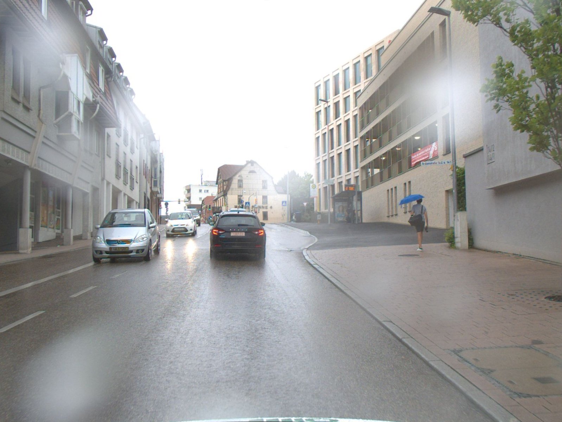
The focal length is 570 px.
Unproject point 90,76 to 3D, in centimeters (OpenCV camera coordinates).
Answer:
(-939, -630, 2766)

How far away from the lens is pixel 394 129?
4620 cm

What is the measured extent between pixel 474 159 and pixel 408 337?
1397 cm

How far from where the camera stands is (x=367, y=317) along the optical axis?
8403mm

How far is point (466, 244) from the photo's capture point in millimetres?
19123

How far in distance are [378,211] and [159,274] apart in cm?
3881

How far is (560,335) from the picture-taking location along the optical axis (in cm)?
661

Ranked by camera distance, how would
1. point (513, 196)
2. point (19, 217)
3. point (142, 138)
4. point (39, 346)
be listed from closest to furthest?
point (39, 346), point (513, 196), point (19, 217), point (142, 138)

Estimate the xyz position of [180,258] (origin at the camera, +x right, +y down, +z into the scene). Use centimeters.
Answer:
(-322, 144, 1803)

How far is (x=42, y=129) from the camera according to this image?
21.2 m

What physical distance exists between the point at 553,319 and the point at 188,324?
4.80 m

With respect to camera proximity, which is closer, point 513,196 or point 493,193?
point 513,196

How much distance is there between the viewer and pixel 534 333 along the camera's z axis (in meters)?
6.80

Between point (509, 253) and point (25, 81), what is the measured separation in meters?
17.3

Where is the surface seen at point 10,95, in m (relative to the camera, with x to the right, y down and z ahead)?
(-8.96, -3.66, 18.52)

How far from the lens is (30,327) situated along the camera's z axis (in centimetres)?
752

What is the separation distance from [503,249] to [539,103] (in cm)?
870

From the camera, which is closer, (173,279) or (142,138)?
(173,279)

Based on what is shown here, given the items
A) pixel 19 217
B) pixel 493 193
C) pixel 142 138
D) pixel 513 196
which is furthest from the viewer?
pixel 142 138

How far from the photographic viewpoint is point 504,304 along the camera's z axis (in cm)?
873

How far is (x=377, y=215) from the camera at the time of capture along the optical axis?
51.1m

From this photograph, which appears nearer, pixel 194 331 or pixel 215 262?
pixel 194 331

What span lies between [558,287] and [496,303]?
6.70ft
